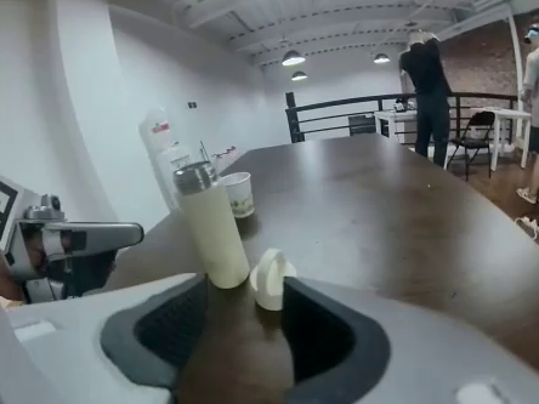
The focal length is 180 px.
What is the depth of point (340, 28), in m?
3.299
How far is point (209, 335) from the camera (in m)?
0.177
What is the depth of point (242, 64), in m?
3.925
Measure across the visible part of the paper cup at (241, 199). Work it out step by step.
Actual size ≈ 10.5 cm
Opposite edges: (233, 173), (247, 216)
Size in pixels = √((247 − 233)² + (216 − 173)²) = 45 px
